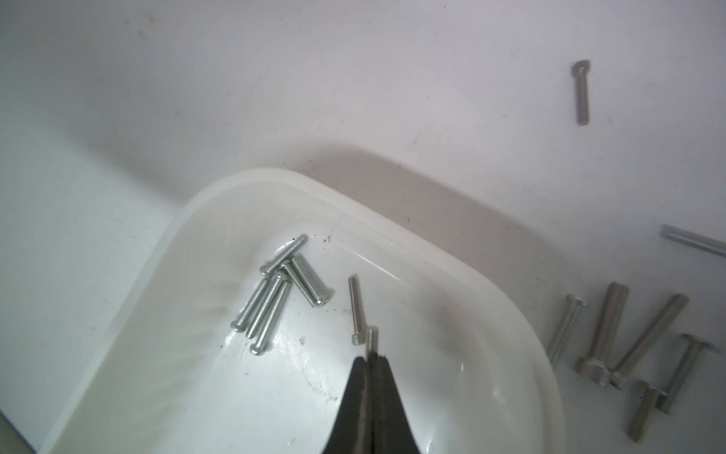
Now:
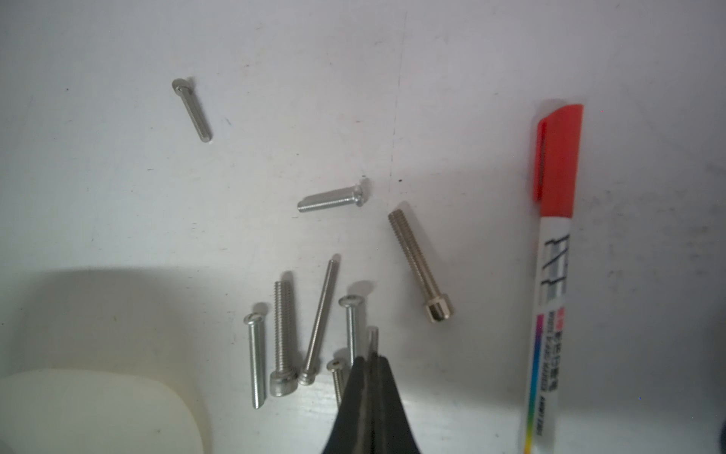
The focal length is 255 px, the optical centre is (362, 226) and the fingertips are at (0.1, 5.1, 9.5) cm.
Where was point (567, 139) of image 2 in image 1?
out of view
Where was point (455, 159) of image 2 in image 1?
out of view
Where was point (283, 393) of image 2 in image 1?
[589, 377]
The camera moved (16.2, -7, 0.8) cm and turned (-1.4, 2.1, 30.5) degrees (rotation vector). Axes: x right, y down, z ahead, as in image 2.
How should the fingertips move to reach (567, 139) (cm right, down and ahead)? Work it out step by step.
In image 1: out of view, so can't triangulate
Depth ≈ 9.9 cm
Right of the camera ≈ 8.0 cm
Down from the camera ≈ -3.1 cm
From the fingertips = (right, down, depth) - fingertips = (8.0, -3.1, 9.9) - (0.1, 5.1, 9.5) = (7.9, -8.2, 0.4) cm
Between the fingers? no
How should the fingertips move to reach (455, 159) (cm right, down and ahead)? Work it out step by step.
In image 1: out of view, so can't triangulate
Depth ≈ 11.6 cm
Right of the camera ≈ 4.2 cm
Down from the camera ≈ -2.8 cm
From the fingertips = (right, down, depth) - fingertips = (4.2, -2.8, 11.6) - (0.1, 5.1, 9.5) = (4.1, -7.9, 2.1) cm
Between the fingers? no
